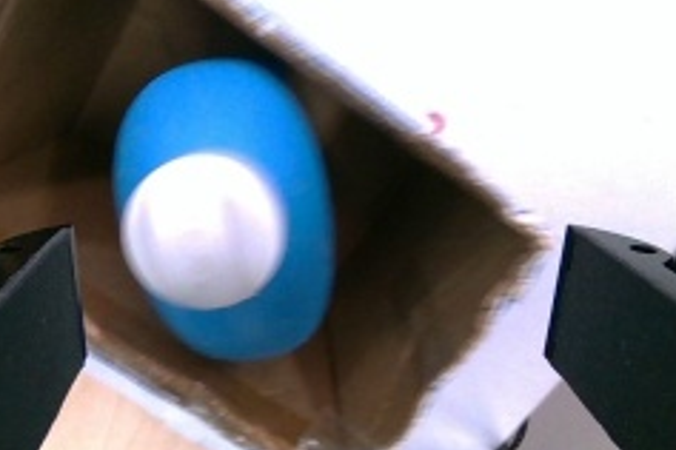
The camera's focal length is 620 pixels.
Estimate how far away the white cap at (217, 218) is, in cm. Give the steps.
Actual size ≈ 3.6 cm
Edge pixels: (149, 287), (260, 177)
Size in pixels = √((260 − 149)² + (287 − 177)²) = 156 px
Depth = focal length × actual size / size in pixels = 620 × 3.6 / 156 = 14.3 cm
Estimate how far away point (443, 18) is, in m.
0.29
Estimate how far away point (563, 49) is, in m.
0.29
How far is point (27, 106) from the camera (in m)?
0.22
